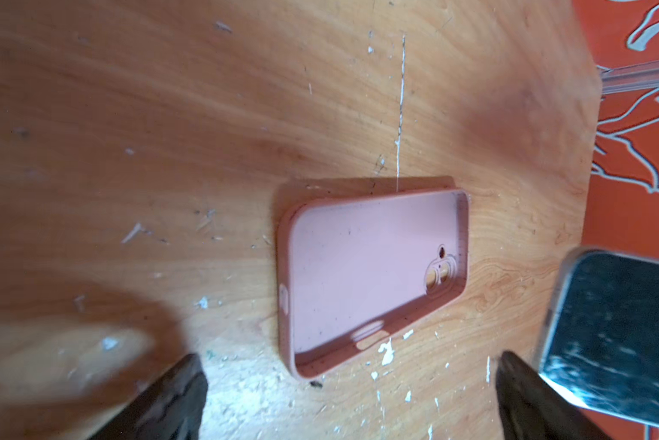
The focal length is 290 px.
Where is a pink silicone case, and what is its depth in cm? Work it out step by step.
Location: (372, 256)
Edge pixels: (367, 197), (379, 341)
Span in pixels = √((379 - 367)² + (341 - 197)²) = 144 px
Real span ≈ 8.0 cm
Distance from the camera = focal length × real span / span in pixels = 290 × 8.0 / 144 = 16.1 cm
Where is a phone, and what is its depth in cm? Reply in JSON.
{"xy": [644, 353], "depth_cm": 12.4}
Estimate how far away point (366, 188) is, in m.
0.154
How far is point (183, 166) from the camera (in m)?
0.096
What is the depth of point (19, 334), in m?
0.075
